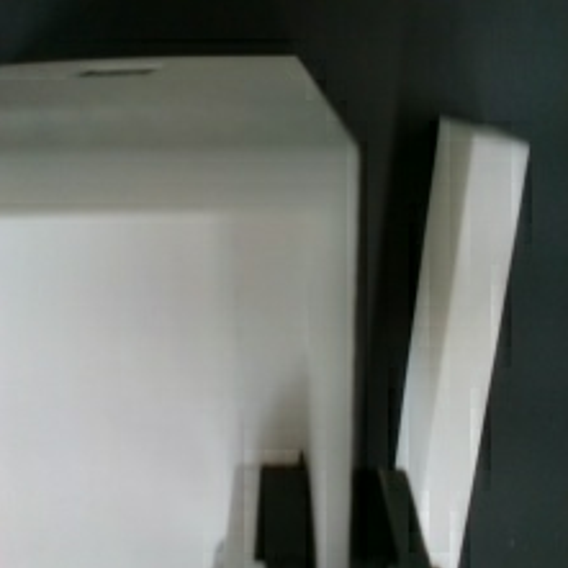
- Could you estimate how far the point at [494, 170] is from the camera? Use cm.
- 14.4cm
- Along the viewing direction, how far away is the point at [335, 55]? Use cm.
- 16.0cm
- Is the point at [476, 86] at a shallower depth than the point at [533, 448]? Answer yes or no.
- Yes
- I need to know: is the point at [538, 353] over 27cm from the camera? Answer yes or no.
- No
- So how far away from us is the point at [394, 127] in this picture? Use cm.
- 16.6cm
